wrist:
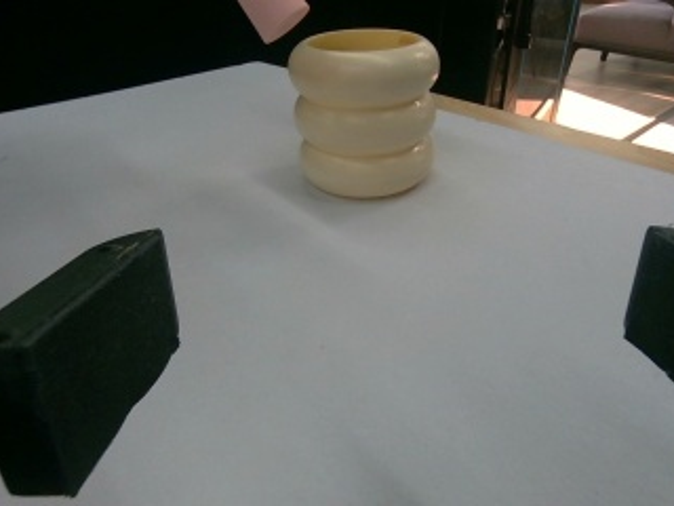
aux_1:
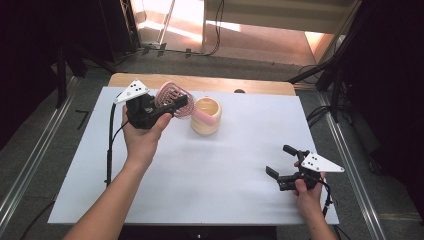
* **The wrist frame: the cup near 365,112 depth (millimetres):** 294
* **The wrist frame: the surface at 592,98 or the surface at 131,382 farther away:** surface at 592,98
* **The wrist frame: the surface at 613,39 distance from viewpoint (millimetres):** 2568
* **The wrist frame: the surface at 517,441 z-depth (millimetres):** 168
